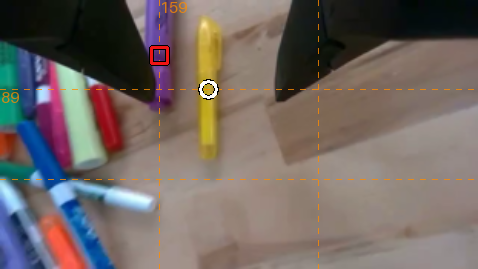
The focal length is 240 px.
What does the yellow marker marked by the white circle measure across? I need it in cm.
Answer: 1.3 cm
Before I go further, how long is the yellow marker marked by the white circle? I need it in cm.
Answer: 8.9 cm
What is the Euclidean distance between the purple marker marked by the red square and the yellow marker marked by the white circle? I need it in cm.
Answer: 3.8 cm
